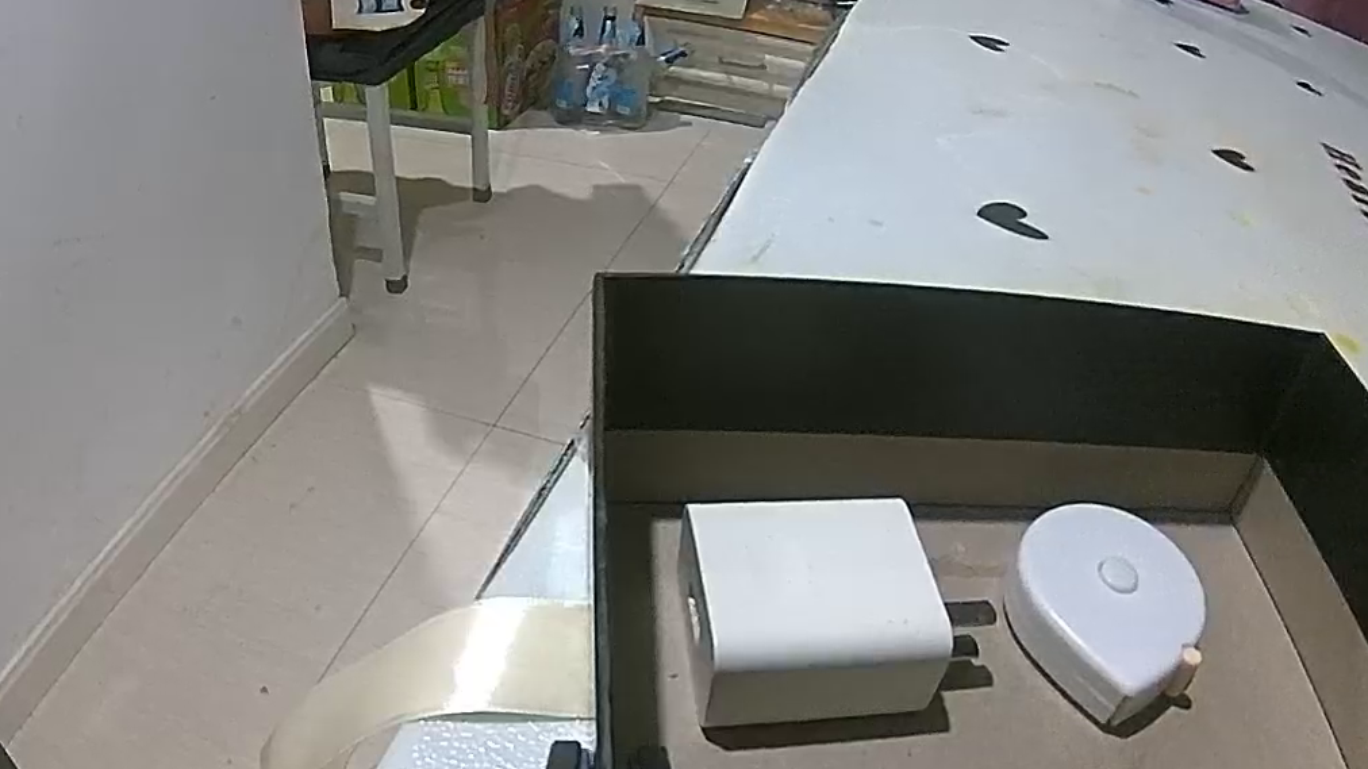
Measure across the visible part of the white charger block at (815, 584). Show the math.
Real size ≈ 4.7 cm
Edges: (808, 502), (829, 721)
Size in the image = sqrt((829 - 808)^2 + (721 - 502)^2) = 220 px
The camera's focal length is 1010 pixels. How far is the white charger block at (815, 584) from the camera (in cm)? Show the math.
Distance from the camera = focal length * real size / size in the image = 1010 * 4.7 / 220 = 21.6 cm
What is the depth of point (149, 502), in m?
1.16
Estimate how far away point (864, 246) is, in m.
0.36
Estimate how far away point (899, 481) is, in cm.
24.8
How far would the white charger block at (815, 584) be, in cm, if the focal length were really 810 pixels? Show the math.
Distance from the camera = focal length * real size / size in the image = 810 * 4.7 / 220 = 17.3 cm
